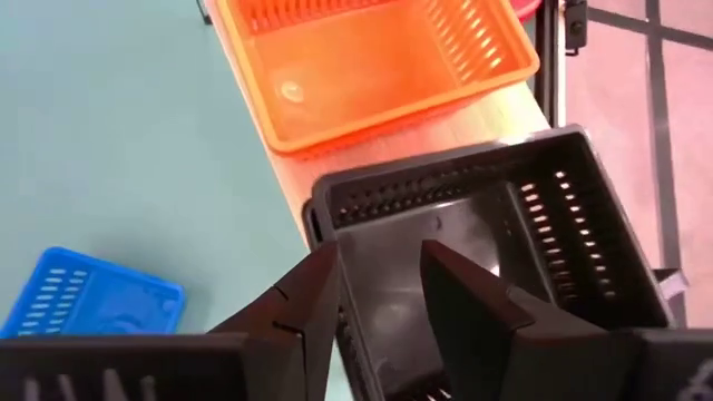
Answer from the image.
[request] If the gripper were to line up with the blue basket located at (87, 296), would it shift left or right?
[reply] left
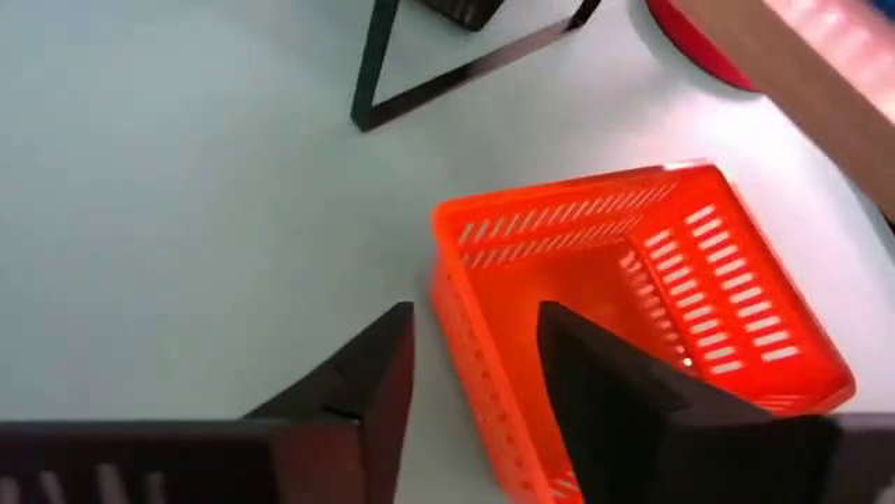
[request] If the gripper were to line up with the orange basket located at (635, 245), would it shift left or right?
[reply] right
